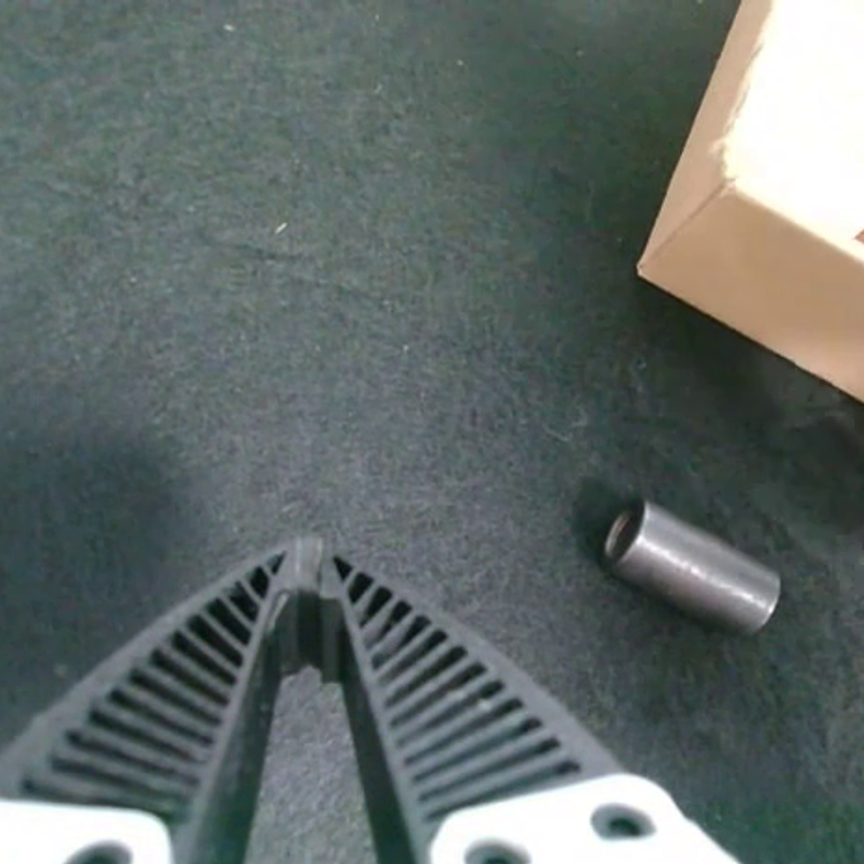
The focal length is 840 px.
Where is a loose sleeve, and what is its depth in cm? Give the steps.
Pixel: (692, 569)
Edge pixels: (673, 604), (711, 534)
Span in pixels = √((711 − 673)² + (604 − 534)²) = 80 px
Actual span ≈ 1.6 cm
Depth = focal length × actual span / span in pixels = 840 × 1.6 / 80 = 16.8 cm
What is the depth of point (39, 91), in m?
0.19
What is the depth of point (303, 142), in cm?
19.8
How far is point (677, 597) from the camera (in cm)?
16.8
